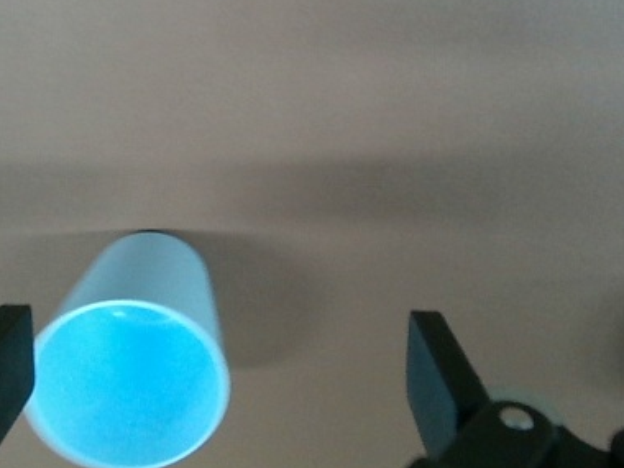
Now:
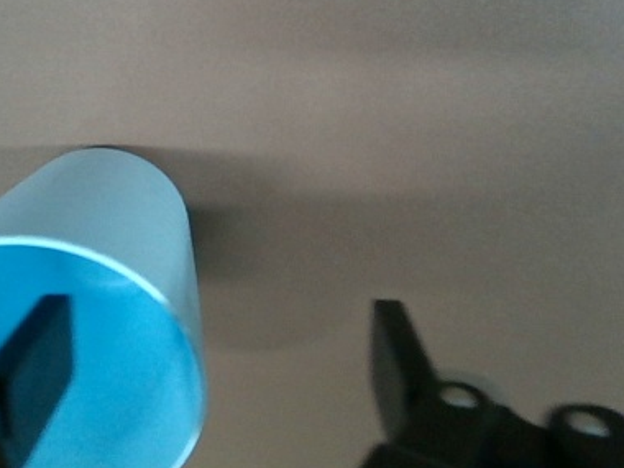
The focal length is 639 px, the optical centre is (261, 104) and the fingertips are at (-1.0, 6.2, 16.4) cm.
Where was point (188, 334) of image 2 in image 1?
[217, 353]
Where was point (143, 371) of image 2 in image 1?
[182, 379]
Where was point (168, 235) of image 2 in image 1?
[202, 294]
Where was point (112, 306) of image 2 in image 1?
[160, 337]
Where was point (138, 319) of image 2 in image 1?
[178, 344]
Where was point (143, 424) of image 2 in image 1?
[183, 414]
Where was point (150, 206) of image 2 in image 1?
[186, 270]
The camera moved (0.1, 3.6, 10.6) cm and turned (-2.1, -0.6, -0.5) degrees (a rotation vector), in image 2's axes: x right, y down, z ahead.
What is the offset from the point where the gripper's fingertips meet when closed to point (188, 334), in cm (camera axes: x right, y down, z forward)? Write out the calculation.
Match in image 1: (217, 353)
Lens distortion: small, but the parallax is too slight for a reliable depth
Depth by eye ≈ 13.4 cm
Right of the camera = (x − centre x) × depth / focal length = (188 − 261) × 13.4 / 639 = -1.5 cm
Down from the camera = (y − centre y) × depth / focal length = (334 − 104) × 13.4 / 639 = 4.8 cm
Offset = (right, down, depth) − fingertips = (-1.5, 4.8, 13.4) − (-1.0, 6.2, 16.4) = (-0.5, -1.4, -3.0) cm
Would the fingertips close on that exact spot? maybe
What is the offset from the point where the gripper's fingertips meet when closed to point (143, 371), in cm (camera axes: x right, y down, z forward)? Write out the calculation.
Match in image 1: (182, 379)
Lens distortion: small
Corrected for the turn = (182, 379) rotated by (2.1, 0.6, 0.5) degrees = (188, 351)
Disparity in x = 188 − 143 = 45 px
Pixels from centre = 188 − 261 = -73 px
Depth = (focal length × move right − pixels from centre × move ahead) / disparity = (639 × 0.1 − (-73) × 10.6) / 45 = (63.9 − (-773.8)) / 45 = 837.7 / 45 = 18.6 cm
Right of the camera = (x − centre x) × depth / focal length = (143 − 261) × 18.6 / 639 = -3.4 cm
Down from the camera = (y − centre y) × depth / focal length = (371 − 104) × 18.6 / 639 = 7.8 cm
Offset = (right, down, depth) − fingertips = (-3.4, 7.8, 18.6) − (-1.0, 6.2, 16.4) = (-2.4, 1.6, 2.2) cm
Would the fingertips close on that exact spot? no
